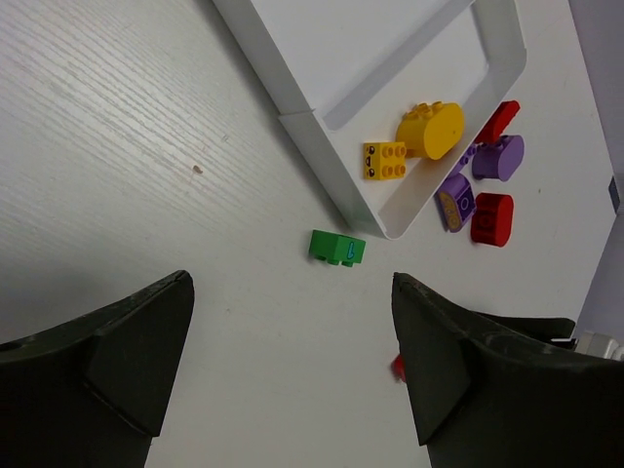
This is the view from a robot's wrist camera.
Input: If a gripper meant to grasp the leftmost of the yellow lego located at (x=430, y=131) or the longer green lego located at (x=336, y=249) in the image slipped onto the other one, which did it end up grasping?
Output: the yellow lego
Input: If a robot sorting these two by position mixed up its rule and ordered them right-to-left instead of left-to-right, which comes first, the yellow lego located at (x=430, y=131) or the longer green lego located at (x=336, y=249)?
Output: the yellow lego
